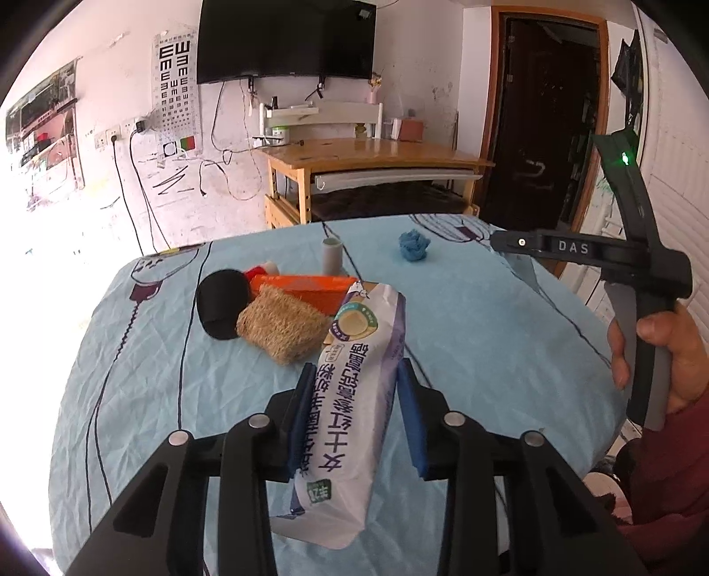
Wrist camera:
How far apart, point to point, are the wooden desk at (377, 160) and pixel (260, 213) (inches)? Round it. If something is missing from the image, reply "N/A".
32 in
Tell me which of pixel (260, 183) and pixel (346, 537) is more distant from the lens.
Pixel (260, 183)
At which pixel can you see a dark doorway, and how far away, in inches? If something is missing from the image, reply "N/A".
(545, 115), 54 in
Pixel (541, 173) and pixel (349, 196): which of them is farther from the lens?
Pixel (541, 173)
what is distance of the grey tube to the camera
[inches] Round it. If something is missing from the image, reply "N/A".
9 in
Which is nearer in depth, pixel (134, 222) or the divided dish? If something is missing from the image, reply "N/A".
N/A
